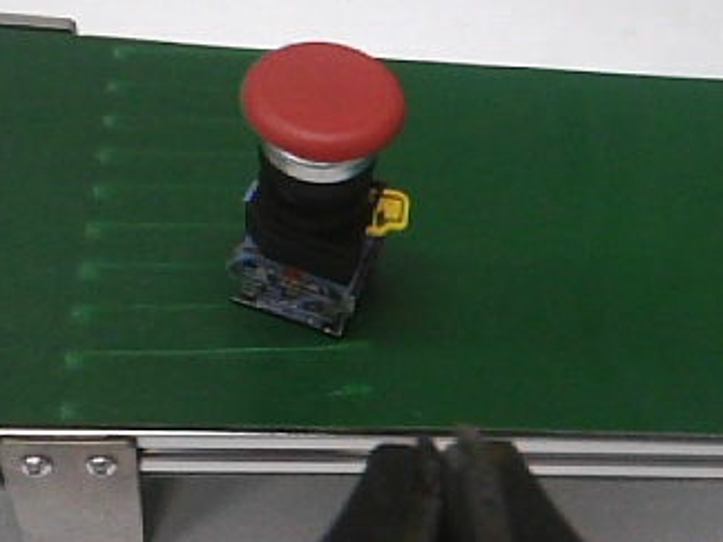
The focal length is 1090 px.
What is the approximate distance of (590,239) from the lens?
33.7 centimetres

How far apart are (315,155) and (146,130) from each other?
11.1 centimetres

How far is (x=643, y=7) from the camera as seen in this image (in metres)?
0.525

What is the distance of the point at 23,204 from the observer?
324mm

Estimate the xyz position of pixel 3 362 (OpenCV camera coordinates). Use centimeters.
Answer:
(-9.1, 2.3, 29.0)

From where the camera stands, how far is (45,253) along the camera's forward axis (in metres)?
0.313

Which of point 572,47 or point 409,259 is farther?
point 572,47

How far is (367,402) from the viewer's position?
0.292 meters

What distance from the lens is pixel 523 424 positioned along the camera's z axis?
292mm

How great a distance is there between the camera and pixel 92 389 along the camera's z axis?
0.287 m

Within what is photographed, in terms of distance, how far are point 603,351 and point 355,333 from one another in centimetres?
7.1

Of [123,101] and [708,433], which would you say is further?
[123,101]

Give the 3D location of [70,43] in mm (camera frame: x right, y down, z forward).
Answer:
(-95, -75, 368)

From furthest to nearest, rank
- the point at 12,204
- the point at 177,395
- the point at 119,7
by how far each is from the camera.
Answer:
the point at 119,7 → the point at 12,204 → the point at 177,395

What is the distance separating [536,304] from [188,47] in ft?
0.487

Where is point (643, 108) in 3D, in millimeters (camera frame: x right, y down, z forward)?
(99, -57, 378)

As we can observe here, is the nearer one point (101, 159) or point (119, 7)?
point (101, 159)

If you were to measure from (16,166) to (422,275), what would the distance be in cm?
12.4

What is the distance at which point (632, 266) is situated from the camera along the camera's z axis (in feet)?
1.087

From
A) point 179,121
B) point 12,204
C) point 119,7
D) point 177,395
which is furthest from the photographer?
point 119,7

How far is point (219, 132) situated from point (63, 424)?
0.112 meters

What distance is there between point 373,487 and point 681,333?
22.9cm

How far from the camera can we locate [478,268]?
32.5 cm
